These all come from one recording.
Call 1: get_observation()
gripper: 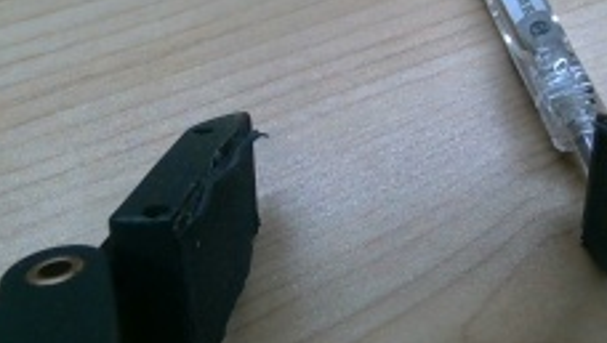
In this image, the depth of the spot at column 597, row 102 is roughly 9 cm.
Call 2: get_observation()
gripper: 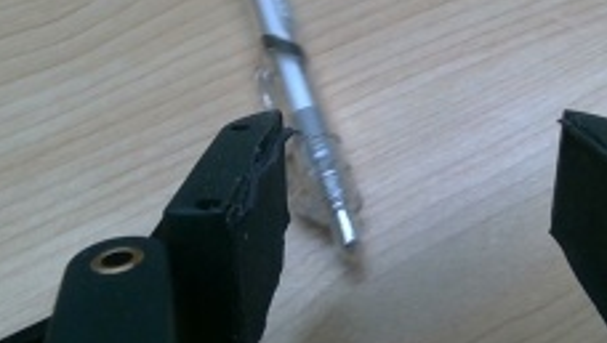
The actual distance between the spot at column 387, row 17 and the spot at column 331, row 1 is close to 2 cm.
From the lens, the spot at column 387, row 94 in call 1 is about 12 cm away.
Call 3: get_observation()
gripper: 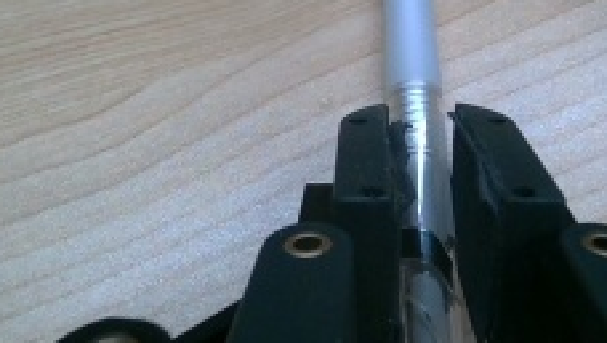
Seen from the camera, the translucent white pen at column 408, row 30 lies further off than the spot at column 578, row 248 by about 4 cm.
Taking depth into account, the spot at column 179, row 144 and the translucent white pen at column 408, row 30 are 5 cm apart.
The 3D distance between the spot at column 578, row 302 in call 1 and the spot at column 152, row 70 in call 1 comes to 10 cm.
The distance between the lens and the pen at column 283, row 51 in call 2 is 15 cm.
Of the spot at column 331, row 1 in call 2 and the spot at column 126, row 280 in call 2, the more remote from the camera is the spot at column 331, row 1 in call 2.
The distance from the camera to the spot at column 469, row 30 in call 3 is 13 cm.
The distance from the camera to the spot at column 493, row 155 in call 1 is 11 cm.
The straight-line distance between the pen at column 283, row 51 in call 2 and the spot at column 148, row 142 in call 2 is 4 cm.
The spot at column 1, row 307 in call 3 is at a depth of 11 cm.
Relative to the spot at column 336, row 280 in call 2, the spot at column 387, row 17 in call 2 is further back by 4 cm.
